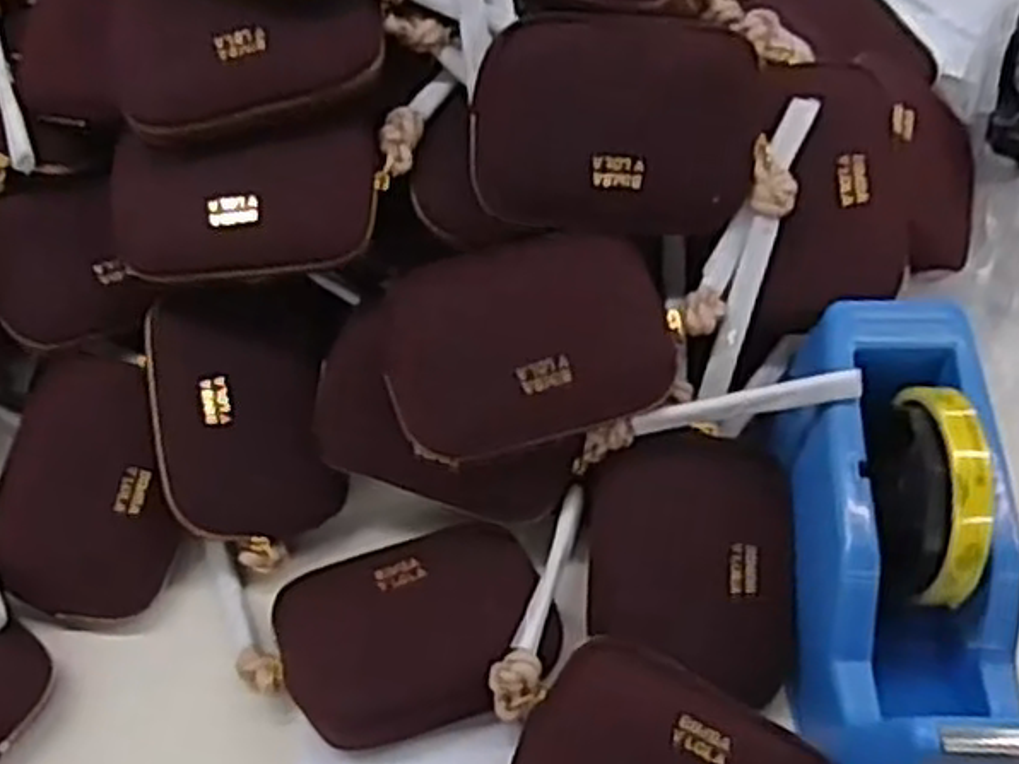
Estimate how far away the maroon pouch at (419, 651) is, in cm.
47.2
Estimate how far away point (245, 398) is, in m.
0.49
